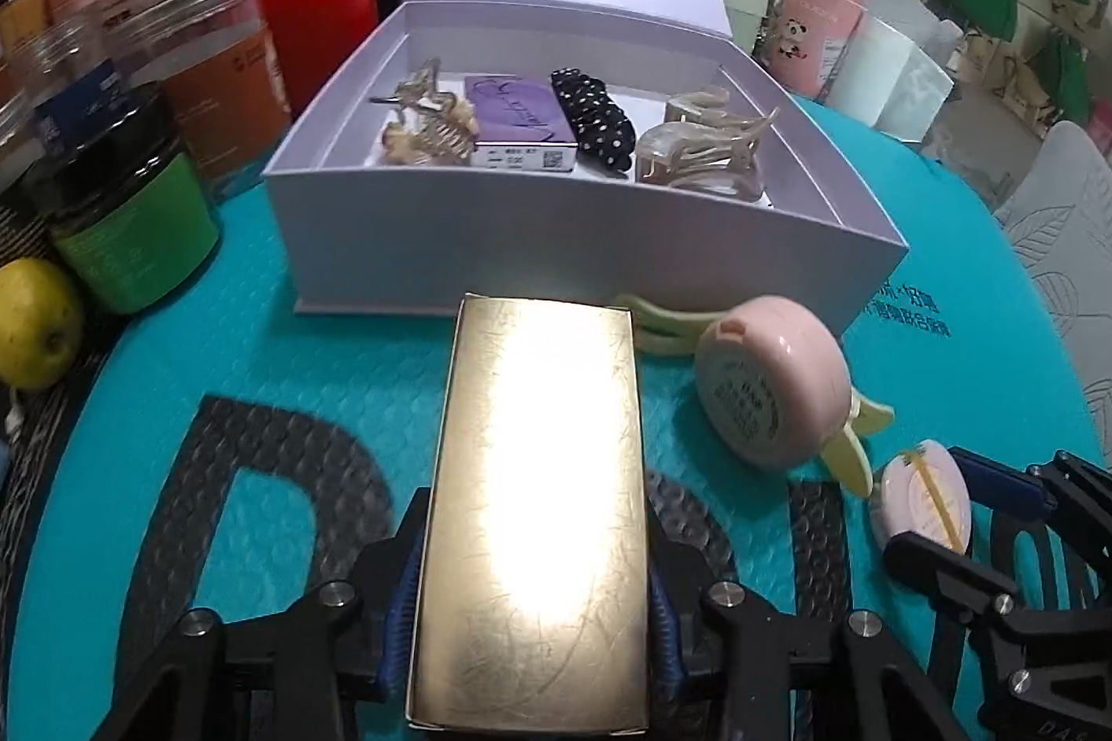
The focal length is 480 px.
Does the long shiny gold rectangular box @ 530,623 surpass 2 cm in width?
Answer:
Yes.
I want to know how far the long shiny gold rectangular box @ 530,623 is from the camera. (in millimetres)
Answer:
About 82 mm from the camera.
